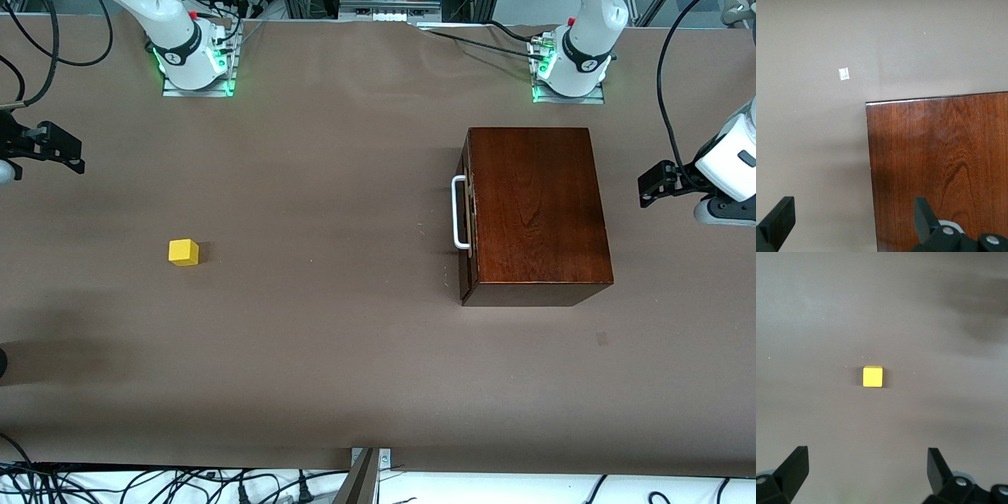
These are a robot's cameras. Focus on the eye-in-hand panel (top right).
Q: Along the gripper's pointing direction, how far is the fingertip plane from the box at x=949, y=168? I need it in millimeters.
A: 180 mm
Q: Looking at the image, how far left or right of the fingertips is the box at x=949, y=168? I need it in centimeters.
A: Right: 15.2 cm
